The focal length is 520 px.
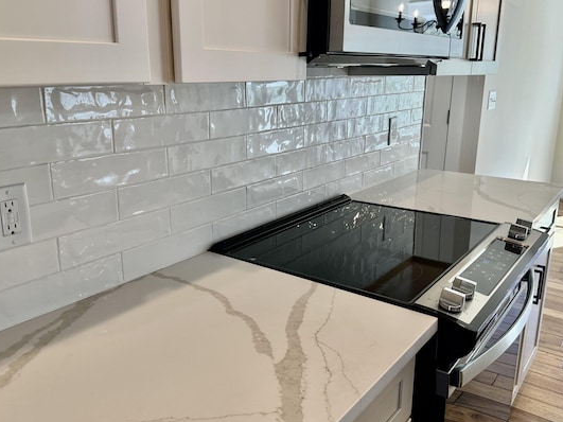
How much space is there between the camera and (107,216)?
1122 millimetres

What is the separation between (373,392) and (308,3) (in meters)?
0.80

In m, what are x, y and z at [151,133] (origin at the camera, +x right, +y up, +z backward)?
(-0.30, 0.18, -1.18)

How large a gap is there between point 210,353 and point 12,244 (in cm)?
43

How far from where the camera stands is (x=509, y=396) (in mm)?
1673

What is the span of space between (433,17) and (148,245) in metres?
0.99

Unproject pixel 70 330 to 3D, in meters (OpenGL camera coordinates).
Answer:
(-0.41, -0.23, -0.99)

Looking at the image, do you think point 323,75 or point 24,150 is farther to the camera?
point 323,75

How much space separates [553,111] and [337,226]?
4.44 meters

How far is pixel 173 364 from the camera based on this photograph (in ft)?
2.90

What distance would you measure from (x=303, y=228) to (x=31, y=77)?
106cm

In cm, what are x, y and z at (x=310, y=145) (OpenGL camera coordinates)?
(10, 22, -174)

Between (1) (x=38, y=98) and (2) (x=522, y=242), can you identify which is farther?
(2) (x=522, y=242)

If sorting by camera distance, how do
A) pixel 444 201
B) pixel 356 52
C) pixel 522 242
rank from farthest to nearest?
pixel 444 201 → pixel 522 242 → pixel 356 52

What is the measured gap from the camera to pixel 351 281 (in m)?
1.24

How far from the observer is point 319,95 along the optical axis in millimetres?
1750

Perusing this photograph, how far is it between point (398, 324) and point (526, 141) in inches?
158

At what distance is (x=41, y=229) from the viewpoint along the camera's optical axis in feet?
3.29

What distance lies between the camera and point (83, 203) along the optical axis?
1.07m

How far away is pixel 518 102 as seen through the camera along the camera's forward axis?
4.09 metres

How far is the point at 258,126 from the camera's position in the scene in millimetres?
1490

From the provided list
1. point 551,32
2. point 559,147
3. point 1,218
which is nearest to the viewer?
point 1,218

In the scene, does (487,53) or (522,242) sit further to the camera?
(487,53)
